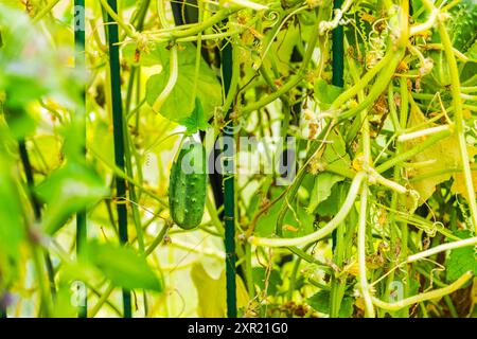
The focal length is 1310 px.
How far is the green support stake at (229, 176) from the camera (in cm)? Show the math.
Endpoints: (227, 41), (230, 317)
Physical size ≈ 30.2 cm
Apparent size = sqrt((230 - 227)^2 + (317 - 41)^2) = 276 px
Depth = focal length * physical size / apparent size = 1310 * 30.2 / 276 = 143.3 cm
